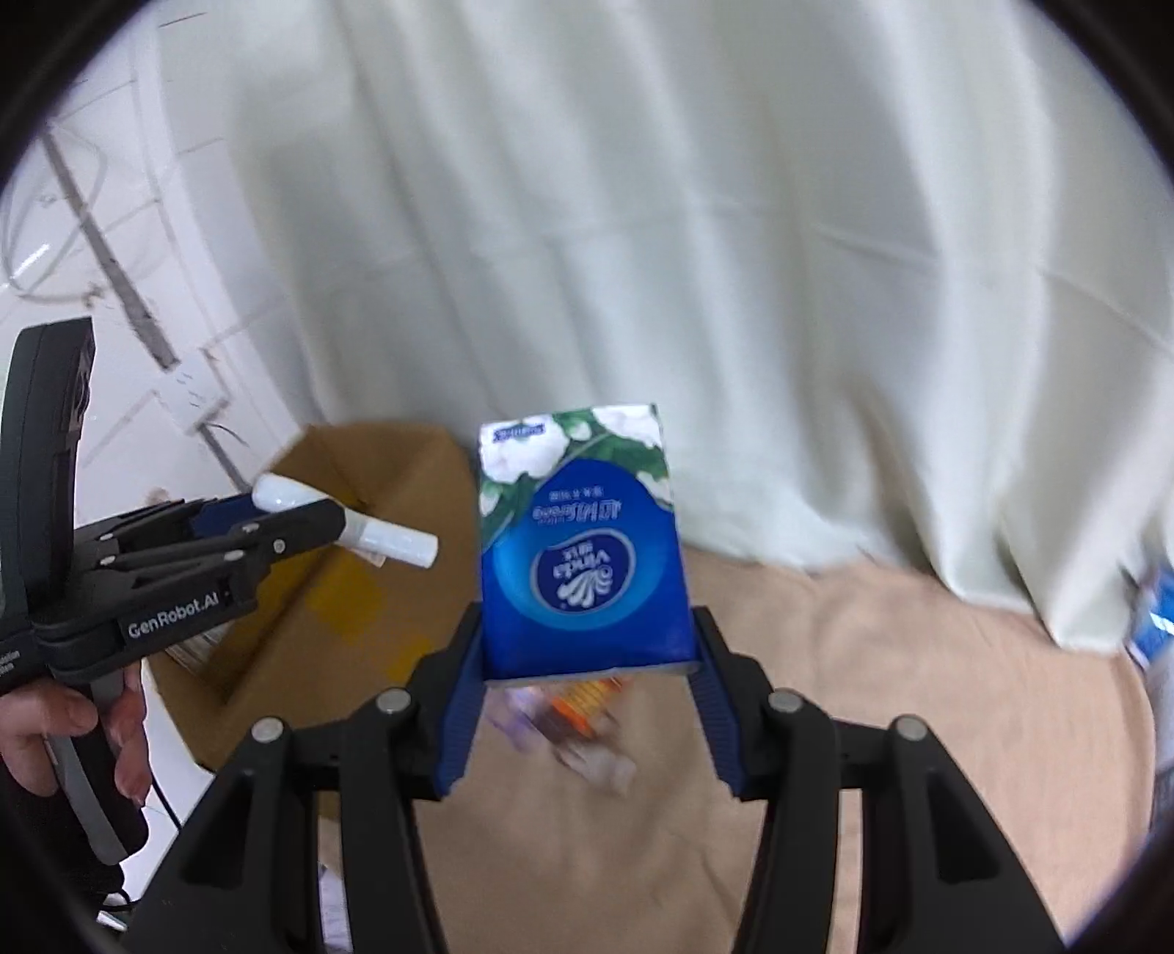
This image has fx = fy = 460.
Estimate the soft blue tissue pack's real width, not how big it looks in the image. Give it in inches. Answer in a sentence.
The span of the soft blue tissue pack from edge to edge is 2.0 inches.

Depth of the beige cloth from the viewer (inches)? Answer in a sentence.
The estimated depth of the beige cloth from the camera is 9.1 inches.

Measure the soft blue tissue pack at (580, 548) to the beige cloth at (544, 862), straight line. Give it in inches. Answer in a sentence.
The estimated distance from the beige cloth at (544, 862) to the soft blue tissue pack at (580, 548) is 10.3 inches.

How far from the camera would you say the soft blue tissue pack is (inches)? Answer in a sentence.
The depth of the soft blue tissue pack is 4.4 inches.

